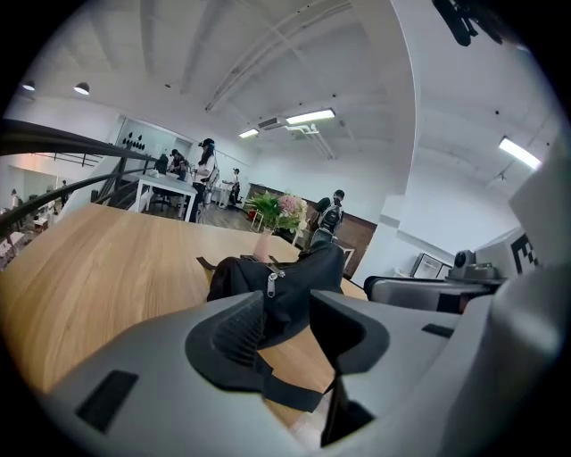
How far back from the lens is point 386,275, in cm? 223.5 cm
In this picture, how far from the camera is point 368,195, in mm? 2724 mm
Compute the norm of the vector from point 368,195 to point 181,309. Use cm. 337.0 cm
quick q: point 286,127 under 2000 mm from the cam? nope
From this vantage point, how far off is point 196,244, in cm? 45.4 cm
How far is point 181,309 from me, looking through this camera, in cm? 19.5 cm
